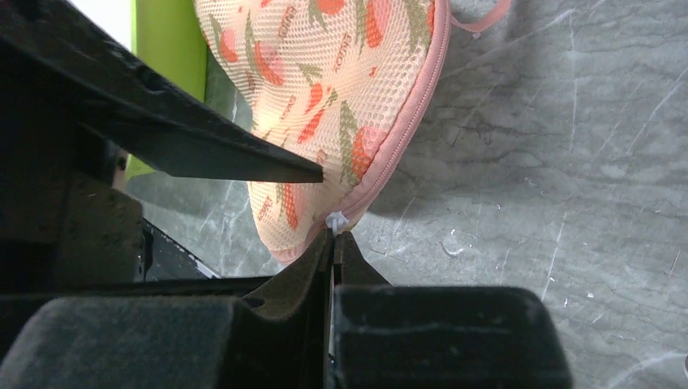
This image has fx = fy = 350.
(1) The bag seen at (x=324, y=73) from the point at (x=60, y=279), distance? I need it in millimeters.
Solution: Approx. 154 millimeters.
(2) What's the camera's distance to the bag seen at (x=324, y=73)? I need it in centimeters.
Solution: Approx. 20.2 centimeters.
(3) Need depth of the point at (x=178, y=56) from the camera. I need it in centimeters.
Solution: Approx. 31.2 centimeters.
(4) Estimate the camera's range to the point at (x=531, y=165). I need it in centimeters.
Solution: Approx. 18.9 centimeters.
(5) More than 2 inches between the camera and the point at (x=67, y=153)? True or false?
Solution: True.
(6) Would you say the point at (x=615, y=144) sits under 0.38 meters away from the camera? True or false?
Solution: True.
